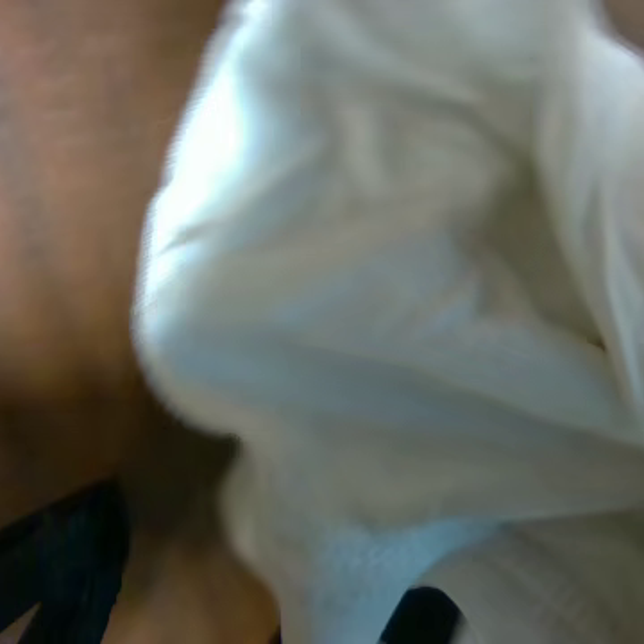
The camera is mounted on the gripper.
- Tell me the up/down offset of the white cloth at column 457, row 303 relative to the end effector's line of sight in the wrist image.
- 34 mm up.
- How far does the arm still need to advance before the fingertips are even with the white cloth?
- 16 mm.
- Left/right offset of the white cloth with respect to the end effector?
- 8 mm to the right.
